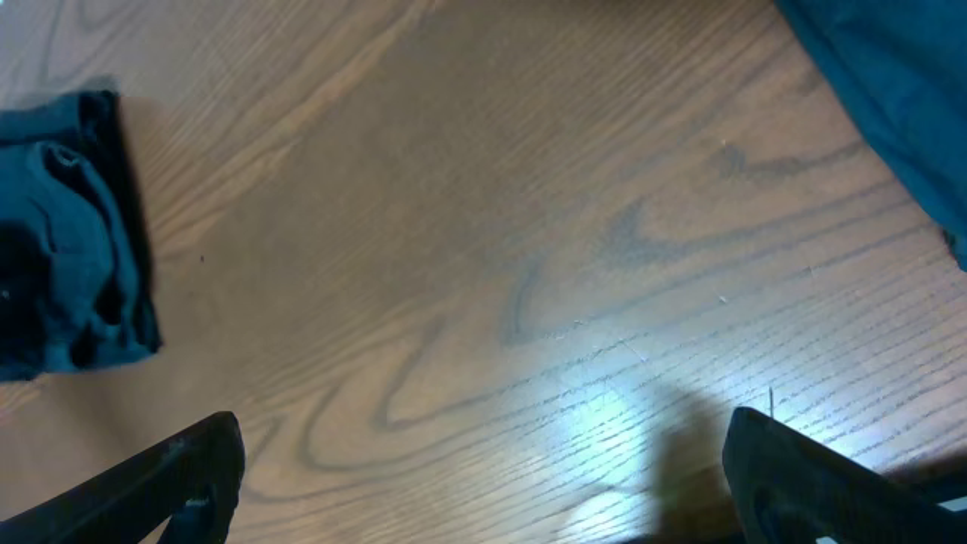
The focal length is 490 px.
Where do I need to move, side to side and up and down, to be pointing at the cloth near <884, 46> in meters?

right by 0.193 meters / up by 0.072 meters

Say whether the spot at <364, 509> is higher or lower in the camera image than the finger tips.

lower

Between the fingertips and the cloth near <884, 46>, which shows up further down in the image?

the fingertips

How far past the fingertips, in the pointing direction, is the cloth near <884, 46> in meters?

about 0.186 meters

